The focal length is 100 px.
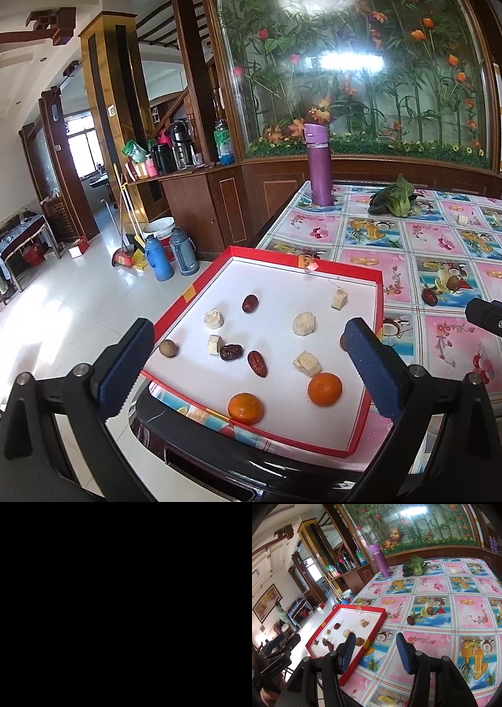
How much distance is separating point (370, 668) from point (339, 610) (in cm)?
33.2

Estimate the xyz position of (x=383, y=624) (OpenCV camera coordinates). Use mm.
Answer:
(25, 45, 294)

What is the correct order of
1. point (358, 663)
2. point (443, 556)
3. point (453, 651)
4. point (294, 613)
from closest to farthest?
point (453, 651)
point (358, 663)
point (443, 556)
point (294, 613)

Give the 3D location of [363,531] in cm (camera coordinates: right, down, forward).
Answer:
(-19.0, -122.2, 113.2)

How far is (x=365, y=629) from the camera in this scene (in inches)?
11.92

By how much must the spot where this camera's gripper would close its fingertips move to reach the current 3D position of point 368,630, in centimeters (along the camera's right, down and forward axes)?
(-2.3, 2.8, 16.1)

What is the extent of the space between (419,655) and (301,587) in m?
5.205

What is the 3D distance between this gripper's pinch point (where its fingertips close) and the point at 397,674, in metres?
0.112

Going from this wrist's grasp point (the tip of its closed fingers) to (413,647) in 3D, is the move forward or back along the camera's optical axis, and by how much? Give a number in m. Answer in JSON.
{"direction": "back", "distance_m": 0.040}

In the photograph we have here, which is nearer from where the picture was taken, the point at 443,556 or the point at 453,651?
the point at 453,651

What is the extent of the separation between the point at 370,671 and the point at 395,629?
131mm

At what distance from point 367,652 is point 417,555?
1.290 m

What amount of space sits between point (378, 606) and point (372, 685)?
0.908ft

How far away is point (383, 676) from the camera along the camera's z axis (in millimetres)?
170

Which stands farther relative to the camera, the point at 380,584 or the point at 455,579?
the point at 380,584

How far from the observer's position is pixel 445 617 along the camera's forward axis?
0.207 metres

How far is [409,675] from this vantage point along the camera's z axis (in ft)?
0.492

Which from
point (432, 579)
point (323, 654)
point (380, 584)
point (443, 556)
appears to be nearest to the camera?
point (323, 654)

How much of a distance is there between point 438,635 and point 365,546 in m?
1.589

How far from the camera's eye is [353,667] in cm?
20.2

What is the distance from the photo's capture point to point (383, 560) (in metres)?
0.520

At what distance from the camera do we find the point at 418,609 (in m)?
0.274

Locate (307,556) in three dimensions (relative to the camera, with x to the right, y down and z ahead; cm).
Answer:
(-362.8, -284.9, 354.3)

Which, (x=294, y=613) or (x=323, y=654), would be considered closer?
(x=323, y=654)

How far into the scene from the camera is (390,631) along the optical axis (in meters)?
0.259

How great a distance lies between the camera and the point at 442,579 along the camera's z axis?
324 mm

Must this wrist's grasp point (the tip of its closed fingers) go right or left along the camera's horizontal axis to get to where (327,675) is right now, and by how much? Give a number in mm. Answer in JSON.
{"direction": "left", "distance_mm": 35}
